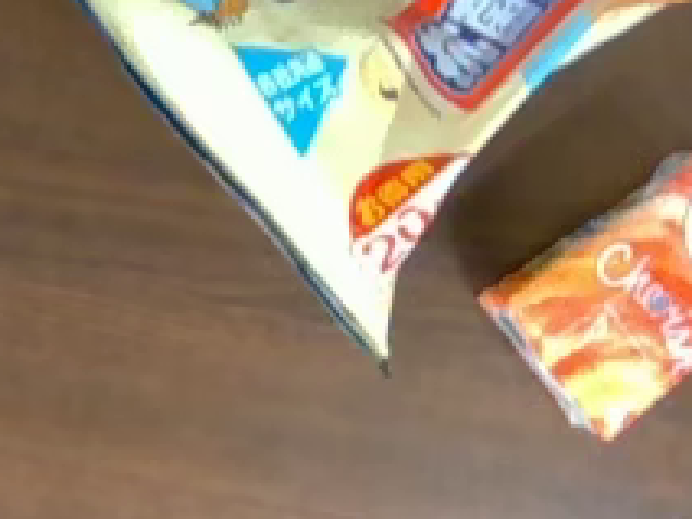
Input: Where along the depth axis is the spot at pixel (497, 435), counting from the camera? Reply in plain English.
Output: The camera sees the spot at pixel (497, 435) at a depth of 35.6 centimeters.
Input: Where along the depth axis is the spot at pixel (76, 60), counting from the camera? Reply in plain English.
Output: The camera sees the spot at pixel (76, 60) at a depth of 31.8 centimeters.
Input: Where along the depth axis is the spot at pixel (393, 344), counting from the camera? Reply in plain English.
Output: The camera sees the spot at pixel (393, 344) at a depth of 34.6 centimeters.
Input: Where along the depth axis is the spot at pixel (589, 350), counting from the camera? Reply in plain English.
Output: The camera sees the spot at pixel (589, 350) at a depth of 32.7 centimeters.
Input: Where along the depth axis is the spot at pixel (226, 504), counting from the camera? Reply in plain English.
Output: The camera sees the spot at pixel (226, 504) at a depth of 34.1 centimeters.
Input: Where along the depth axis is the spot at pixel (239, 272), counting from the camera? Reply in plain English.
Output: The camera sees the spot at pixel (239, 272) at a depth of 33.5 centimeters.
